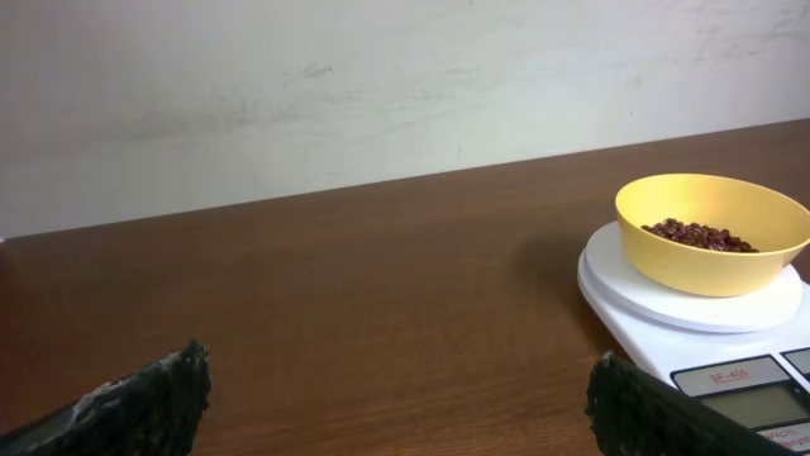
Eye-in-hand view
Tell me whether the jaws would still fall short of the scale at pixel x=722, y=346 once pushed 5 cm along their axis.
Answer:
yes
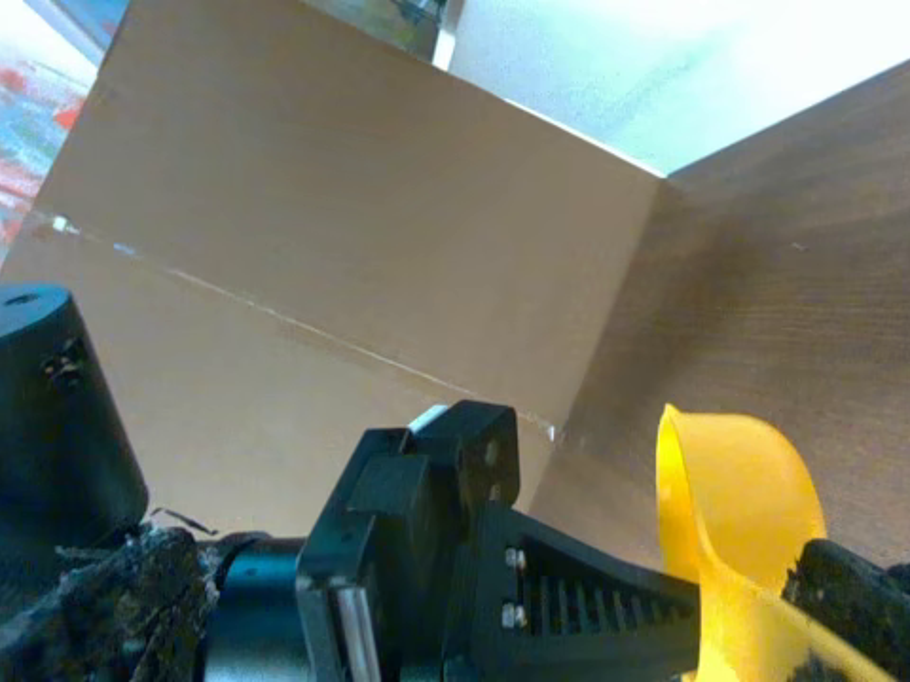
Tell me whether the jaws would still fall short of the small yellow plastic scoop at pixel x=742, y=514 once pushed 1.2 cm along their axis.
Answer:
yes
